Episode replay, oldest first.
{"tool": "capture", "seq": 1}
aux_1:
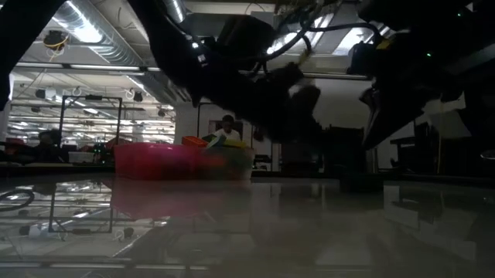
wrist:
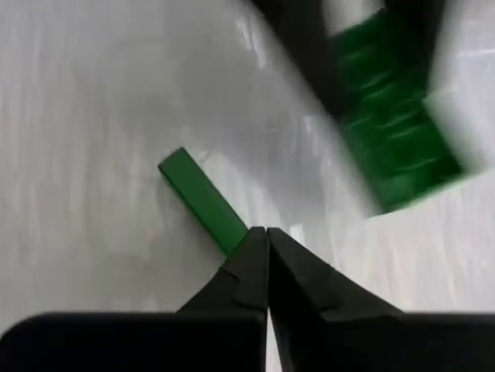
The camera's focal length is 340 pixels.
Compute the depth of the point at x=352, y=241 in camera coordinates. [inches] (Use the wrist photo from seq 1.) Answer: Roughly 7.0in
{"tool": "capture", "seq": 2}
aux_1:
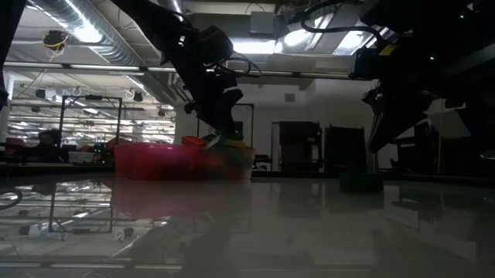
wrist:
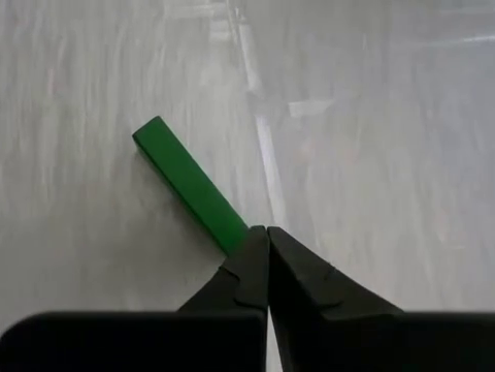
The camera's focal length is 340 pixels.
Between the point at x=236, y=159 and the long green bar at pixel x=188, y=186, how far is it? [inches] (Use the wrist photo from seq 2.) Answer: Roughly 1.3in
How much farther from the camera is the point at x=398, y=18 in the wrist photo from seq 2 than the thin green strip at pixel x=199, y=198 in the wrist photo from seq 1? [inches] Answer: 1.7in
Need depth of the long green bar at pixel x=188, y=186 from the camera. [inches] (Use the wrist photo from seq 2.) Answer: Roughly 5.7in
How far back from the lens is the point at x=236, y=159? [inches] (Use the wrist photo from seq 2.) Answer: Roughly 6.7in
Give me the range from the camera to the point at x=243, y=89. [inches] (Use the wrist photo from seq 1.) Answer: Roughly 7.2in
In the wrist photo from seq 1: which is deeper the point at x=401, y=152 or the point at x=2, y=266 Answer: The point at x=2, y=266
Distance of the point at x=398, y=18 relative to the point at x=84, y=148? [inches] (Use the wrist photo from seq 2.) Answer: Roughly 7.4in
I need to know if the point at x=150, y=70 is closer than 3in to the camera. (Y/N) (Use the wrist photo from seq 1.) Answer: N
